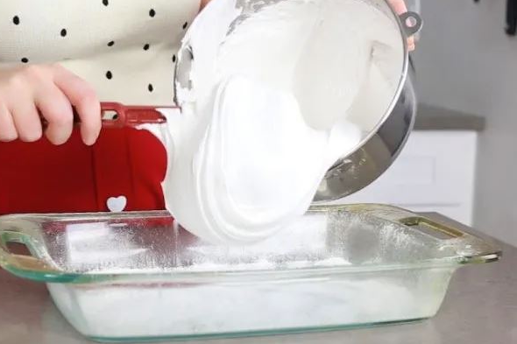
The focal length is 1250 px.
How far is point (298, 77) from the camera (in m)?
1.023
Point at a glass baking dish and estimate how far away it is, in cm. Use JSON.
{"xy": [236, 278], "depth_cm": 85.7}
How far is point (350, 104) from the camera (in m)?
0.996
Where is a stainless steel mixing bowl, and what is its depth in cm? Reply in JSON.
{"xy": [400, 101], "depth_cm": 95.0}
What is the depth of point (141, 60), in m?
1.237
